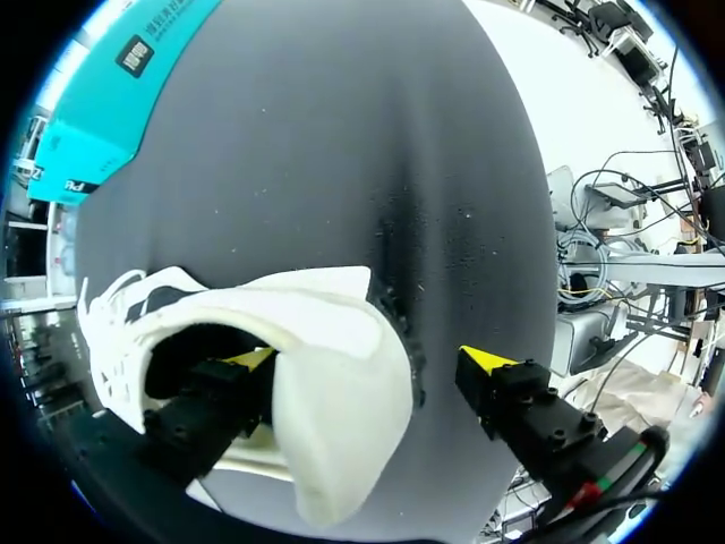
> Along the viewing direction, how far away is the point at <177, 168>? Answer in a sentence.
The depth of the point at <177, 168> is 15.2 centimeters.
> Compute the norm of the vector from the point at <257, 316> to the point at <172, 215>. Reply in plain English.
Straight-line distance, the point at <257, 316> to the point at <172, 215>: 16.5 centimeters.
> I need the actual distance from the point at <210, 283> to the point at <397, 186>, not the on-screen one. Answer in a sentence.
As the crow flies, the point at <210, 283> to the point at <397, 186> is 15.2 centimeters.
> Depth estimate for the point at <397, 186>, please. Answer in a sentence.
The camera is separated from the point at <397, 186> by 14.6 centimeters.
> What's the depth of the point at <210, 283> in this frame? Answer in a sentence.
From the lens, the point at <210, 283> is about 15.1 centimeters away.
> What's the depth of the point at <320, 110> in this frame? Answer in a sentence.
Along the camera's viewing axis, the point at <320, 110> is 14.7 centimeters out.
